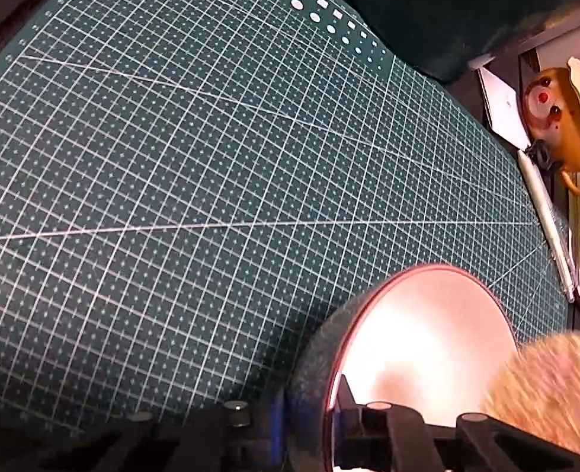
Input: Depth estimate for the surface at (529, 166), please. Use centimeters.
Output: 33.8 centimeters.
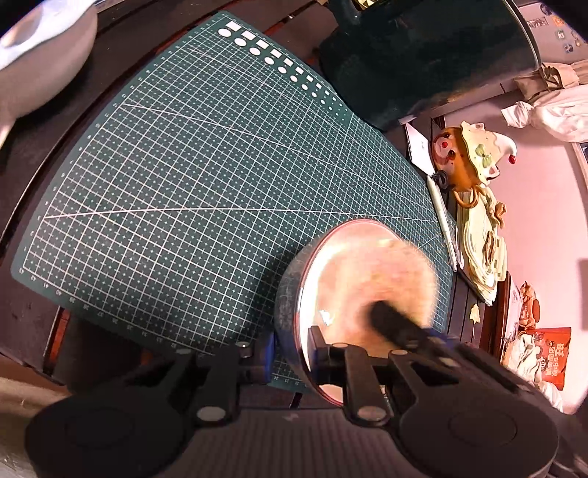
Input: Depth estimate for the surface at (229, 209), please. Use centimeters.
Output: 17.7 centimeters.
